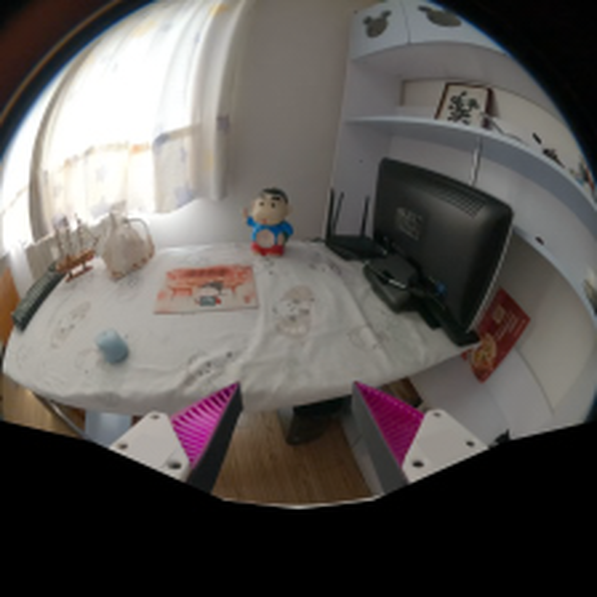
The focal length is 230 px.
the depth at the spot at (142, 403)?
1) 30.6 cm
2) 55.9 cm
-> 1)
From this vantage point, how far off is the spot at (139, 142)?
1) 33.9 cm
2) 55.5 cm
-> 2)
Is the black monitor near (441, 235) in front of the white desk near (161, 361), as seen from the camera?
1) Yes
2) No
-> 2)
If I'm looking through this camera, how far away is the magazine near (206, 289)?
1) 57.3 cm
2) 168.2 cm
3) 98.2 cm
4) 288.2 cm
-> 1)
